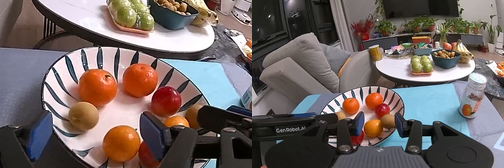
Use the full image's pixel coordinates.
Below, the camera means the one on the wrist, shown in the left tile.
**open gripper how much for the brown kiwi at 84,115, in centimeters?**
About 2.7 centimeters

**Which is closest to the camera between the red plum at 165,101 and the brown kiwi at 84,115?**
The brown kiwi

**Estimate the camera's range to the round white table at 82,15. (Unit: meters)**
About 0.691 meters

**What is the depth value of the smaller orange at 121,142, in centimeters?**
About 17.8 centimeters

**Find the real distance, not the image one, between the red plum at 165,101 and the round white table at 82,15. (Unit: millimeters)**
About 503 millimeters

